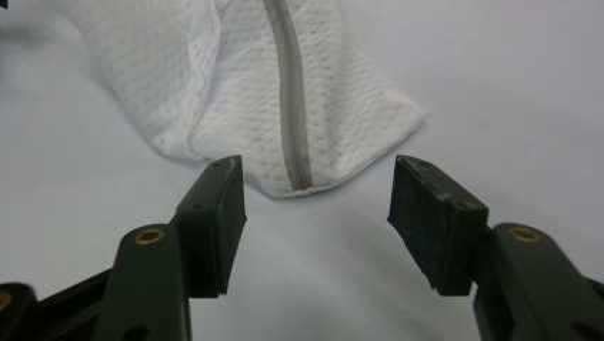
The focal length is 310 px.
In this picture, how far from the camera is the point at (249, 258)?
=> Around 14.1cm
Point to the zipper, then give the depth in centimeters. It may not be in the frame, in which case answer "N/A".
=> (287, 106), 15.7cm
